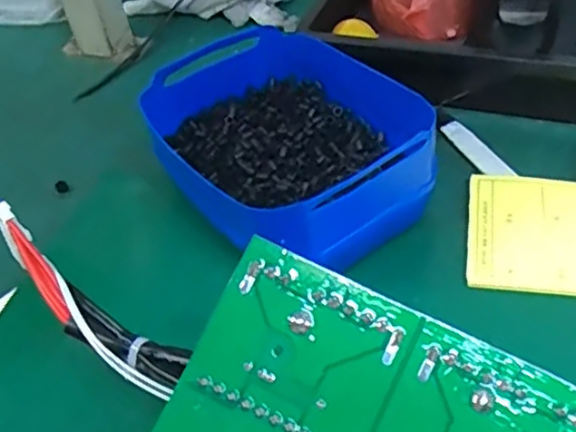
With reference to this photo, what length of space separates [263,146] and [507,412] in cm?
32.5

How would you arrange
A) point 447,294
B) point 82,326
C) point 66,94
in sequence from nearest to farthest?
point 82,326
point 447,294
point 66,94

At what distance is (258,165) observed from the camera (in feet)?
1.557

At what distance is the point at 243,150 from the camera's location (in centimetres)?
48.1

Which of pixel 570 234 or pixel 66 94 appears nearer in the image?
pixel 570 234

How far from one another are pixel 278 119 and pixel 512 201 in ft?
0.605

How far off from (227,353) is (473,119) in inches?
14.93

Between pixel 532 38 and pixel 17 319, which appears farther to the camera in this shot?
pixel 532 38

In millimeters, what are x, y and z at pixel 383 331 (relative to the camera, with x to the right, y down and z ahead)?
(30, 36, 202)

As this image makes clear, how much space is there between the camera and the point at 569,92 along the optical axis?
493mm

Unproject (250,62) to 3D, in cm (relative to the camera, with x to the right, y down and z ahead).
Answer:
(-3.0, -12.4, 52.8)

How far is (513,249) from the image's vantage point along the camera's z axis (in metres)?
0.420

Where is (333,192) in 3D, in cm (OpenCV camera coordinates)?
(2.6, -1.3, 37.0)

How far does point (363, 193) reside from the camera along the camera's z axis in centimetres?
38.6

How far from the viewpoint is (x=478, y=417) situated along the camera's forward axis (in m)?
0.193

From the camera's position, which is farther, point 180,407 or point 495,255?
point 495,255

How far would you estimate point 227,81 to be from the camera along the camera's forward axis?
52.4 centimetres

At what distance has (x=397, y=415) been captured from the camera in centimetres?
19.6

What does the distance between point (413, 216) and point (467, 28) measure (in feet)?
0.816

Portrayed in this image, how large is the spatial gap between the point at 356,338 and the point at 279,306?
2.6 centimetres

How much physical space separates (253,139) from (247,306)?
11.48 inches

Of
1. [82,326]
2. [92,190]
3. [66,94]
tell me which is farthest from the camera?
[66,94]

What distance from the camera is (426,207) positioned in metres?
0.463
